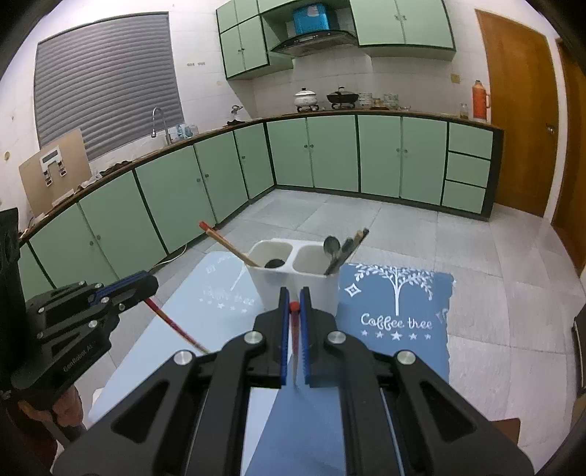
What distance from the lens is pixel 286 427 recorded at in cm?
22.9

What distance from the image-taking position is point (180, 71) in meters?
1.55

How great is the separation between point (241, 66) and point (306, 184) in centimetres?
152.7

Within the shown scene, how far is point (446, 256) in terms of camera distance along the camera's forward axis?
1154mm

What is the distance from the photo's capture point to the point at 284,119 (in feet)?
6.25

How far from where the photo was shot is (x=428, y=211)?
160.9 cm

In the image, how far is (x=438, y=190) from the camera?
149.6cm

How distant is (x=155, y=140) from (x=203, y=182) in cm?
73.9

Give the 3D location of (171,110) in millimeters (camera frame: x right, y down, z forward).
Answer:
(-1177, -1239, 1661)

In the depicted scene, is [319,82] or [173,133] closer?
[173,133]

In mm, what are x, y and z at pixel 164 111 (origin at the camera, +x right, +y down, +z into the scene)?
(-1224, -1208, 1600)

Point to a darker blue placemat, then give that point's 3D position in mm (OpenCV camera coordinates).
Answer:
(395, 321), at (180, 146, 351)

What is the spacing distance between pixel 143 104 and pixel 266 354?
2261 mm

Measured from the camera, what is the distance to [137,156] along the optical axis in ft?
4.98

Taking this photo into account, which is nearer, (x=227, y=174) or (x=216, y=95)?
(x=227, y=174)

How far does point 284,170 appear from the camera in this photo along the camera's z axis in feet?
7.39

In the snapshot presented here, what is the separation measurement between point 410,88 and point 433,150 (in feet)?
2.53

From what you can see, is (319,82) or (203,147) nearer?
(203,147)
